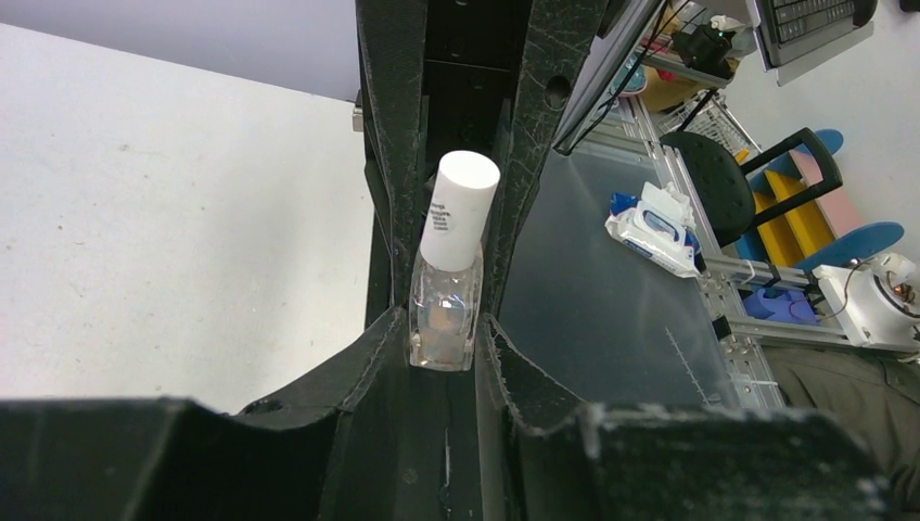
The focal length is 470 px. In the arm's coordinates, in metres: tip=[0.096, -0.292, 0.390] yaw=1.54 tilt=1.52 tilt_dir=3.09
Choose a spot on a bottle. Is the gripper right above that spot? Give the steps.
Bottle: at (448, 259)
Going straight down, the gripper lands at: (441, 319)
Offset right in the image ≈ -0.006 m
Offset up in the image ≈ 0.003 m
Image right, in the arm's axes = (cos(yaw), sin(yaw)) = (cos(1.54), sin(1.54)) = (0.031, 1.000)
Image up, in the arm's axes = (-sin(yaw), cos(yaw)) = (-1.000, 0.031)
Move = offset right × image right + offset up × image up = -0.006 × (0.031, 1.000) + 0.003 × (-1.000, 0.031) = (-0.003, -0.006) m
Target = tip + move = (0.096, -0.292) + (-0.003, -0.006) = (0.093, -0.298) m
Distance to move = √((-0.003)² + (-0.006)²) = 0.007 m
Lined up (within 0.02 m)? 0.007 < 0.02, so yes
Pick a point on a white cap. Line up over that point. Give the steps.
White cap: at (468, 170)
Going straight down, the gripper lands at: (441, 319)
Offset right in the image ≈ -0.008 m (measured in the arm's xy plane; from this camera angle, the point appears right of the landing spot)
Offset up in the image ≈ 0.014 m
Image right, in the arm's axes = (cos(yaw), sin(yaw)) = (cos(1.54), sin(1.54)) = (0.031, 1.000)
Image up, in the arm's axes = (-sin(yaw), cos(yaw)) = (-1.000, 0.031)
Move = offset right × image right + offset up × image up = -0.008 × (0.031, 1.000) + 0.014 × (-1.000, 0.031) = (-0.014, -0.008) m
Target = tip + move = (0.096, -0.292) + (-0.014, -0.008) = (0.082, -0.300) m
Distance to move = √((-0.014)² + (-0.008)²) = 0.016 m
Already lined up (within 0.02 m)? 0.016 < 0.02, so yes
